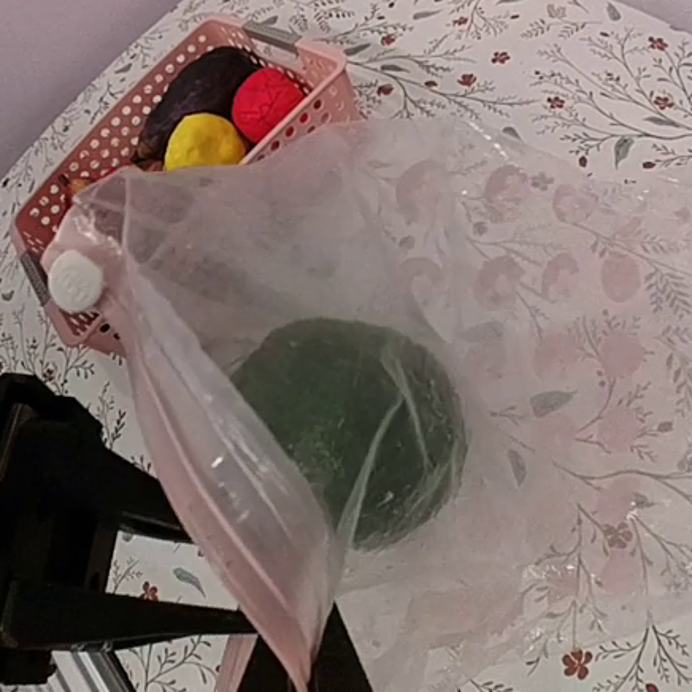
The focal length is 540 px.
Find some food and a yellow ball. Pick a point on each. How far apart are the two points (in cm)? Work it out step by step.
Food: at (207, 83), depth ≈ 45.1 cm
Yellow ball: at (203, 142), depth ≈ 42.4 cm
Difference in the image plane ≈ 6.9 cm
Depth difference = 45.1 − 42.4 = 2.7 cm
Straight-line distance = √(difference in the image plane² + depth difference²) = √(6.9² + 2.7²) = 7.4 cm
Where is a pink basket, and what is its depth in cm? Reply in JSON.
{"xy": [316, 65], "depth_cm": 39.1}
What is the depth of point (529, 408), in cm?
30.1
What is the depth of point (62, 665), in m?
0.359
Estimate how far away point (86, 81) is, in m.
0.734
